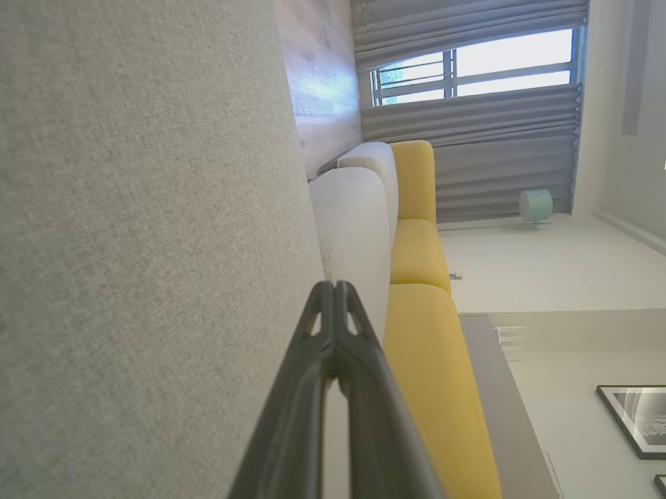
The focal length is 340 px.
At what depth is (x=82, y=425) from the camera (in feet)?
0.358

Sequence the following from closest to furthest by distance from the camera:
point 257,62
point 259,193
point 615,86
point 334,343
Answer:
point 334,343 < point 259,193 < point 257,62 < point 615,86

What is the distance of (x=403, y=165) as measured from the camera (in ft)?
8.976

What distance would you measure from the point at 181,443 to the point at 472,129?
12.281ft

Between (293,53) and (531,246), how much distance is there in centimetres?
235.9

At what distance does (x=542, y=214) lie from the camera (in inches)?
118.66

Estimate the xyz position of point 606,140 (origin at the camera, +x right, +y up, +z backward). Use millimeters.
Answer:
(2517, 1008, -3087)

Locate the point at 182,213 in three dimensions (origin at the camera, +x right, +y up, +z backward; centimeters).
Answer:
(-7.2, 1.7, -16.2)

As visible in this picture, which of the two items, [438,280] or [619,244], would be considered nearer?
[438,280]

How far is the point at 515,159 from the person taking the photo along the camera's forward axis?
3371mm

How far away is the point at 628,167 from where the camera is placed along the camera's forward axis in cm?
290.1

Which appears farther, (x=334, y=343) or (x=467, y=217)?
(x=467, y=217)

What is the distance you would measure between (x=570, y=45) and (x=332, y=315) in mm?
4156

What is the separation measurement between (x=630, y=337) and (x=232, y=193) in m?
2.416

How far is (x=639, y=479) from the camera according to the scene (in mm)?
1199

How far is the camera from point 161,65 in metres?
0.158

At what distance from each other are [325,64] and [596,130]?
2.659 meters

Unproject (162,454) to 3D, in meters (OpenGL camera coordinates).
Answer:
(-0.073, -0.089, -0.139)

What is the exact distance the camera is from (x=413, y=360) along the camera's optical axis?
1.181 metres

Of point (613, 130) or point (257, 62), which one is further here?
point (613, 130)

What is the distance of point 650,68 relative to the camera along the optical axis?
100.65 inches

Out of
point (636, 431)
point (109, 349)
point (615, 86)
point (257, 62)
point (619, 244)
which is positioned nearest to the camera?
point (109, 349)

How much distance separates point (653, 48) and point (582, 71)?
1.758 feet
